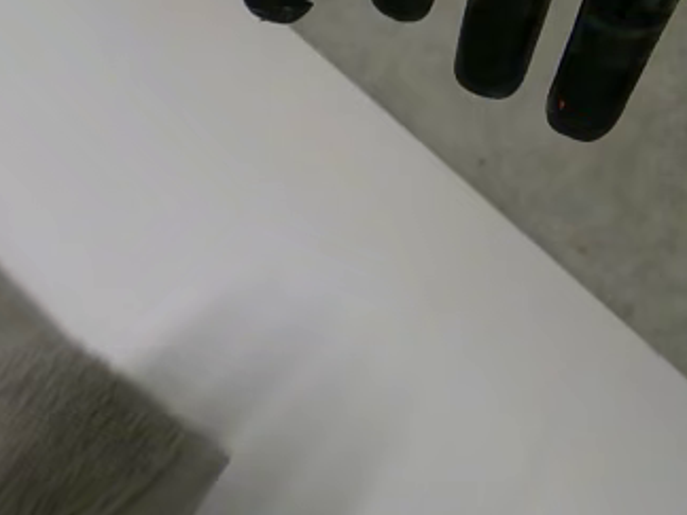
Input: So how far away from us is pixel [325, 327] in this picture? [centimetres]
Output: 37.9 centimetres
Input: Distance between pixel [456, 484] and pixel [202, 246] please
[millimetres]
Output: 150 millimetres
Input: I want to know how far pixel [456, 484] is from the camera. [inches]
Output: 14.2 inches
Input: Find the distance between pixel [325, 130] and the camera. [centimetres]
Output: 54.4 centimetres
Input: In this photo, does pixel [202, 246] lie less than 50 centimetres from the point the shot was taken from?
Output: Yes
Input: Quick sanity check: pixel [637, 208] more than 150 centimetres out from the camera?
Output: No
